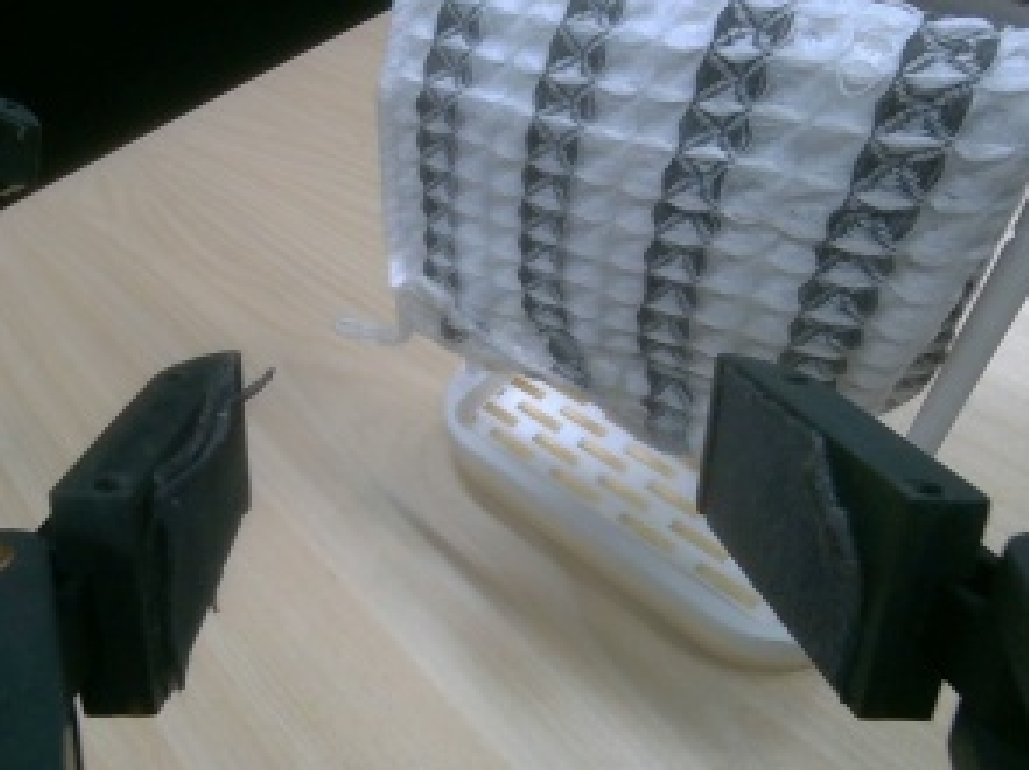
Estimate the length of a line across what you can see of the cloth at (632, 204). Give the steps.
Physical size ≈ 14.0 cm
Opposite edges: (382, 171), (993, 252)
Apparent size = sqrt((993 - 382)^2 + (252 - 171)^2) = 616 px
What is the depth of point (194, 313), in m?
0.42
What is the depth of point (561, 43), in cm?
16.8
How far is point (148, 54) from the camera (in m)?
1.10
